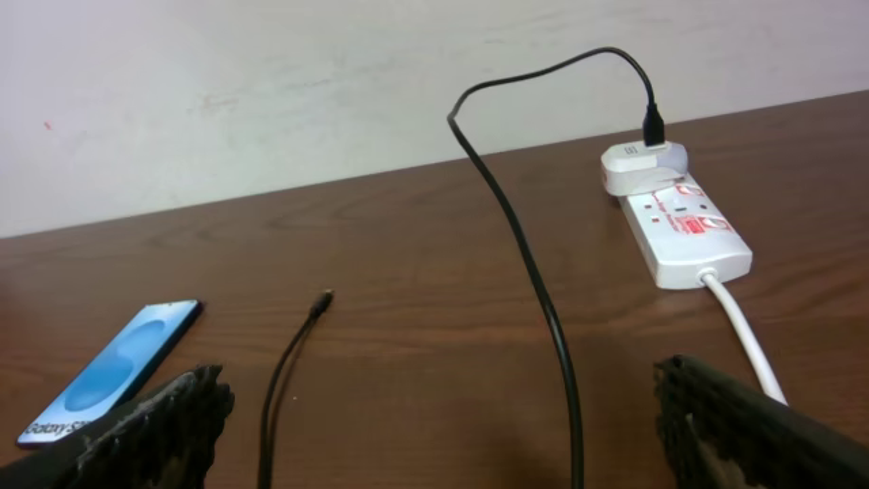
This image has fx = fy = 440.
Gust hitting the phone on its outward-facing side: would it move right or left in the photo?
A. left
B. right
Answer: B
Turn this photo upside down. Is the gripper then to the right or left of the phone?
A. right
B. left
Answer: B
